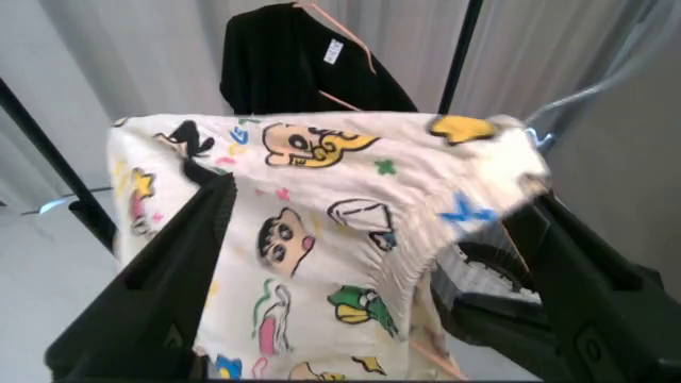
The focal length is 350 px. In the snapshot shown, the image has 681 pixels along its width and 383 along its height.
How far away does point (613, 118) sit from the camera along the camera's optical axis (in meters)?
1.384

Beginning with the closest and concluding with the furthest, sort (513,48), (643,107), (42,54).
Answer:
(42,54)
(643,107)
(513,48)

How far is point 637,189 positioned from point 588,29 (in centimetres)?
73.7

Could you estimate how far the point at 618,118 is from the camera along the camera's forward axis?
136.3 cm

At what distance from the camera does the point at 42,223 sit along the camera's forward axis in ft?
4.812

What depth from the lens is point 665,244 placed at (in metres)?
1.267

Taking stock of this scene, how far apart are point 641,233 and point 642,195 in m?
0.151

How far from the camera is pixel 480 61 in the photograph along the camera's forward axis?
4.933 ft

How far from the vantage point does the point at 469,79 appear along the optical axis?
1.558 m

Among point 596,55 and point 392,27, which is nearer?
point 392,27

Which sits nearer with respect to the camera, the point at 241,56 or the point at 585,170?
the point at 241,56

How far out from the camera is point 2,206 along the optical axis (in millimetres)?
1505

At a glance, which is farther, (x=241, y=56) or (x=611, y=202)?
(x=611, y=202)

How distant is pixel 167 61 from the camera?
1.229m

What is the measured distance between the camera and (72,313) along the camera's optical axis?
1.228 meters

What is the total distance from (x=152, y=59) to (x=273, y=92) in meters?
0.826

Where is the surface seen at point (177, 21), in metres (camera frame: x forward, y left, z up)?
(1.131, 0.540, 0.569)

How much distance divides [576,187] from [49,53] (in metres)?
2.111

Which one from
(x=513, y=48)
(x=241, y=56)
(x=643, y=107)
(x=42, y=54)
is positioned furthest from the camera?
(x=513, y=48)

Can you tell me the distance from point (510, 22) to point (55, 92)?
5.689ft

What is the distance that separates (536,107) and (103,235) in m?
1.984

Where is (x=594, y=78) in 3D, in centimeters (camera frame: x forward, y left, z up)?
(163.7, -121.2, 55.2)

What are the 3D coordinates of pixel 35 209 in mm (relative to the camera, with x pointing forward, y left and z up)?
(1488, 1332, -67)
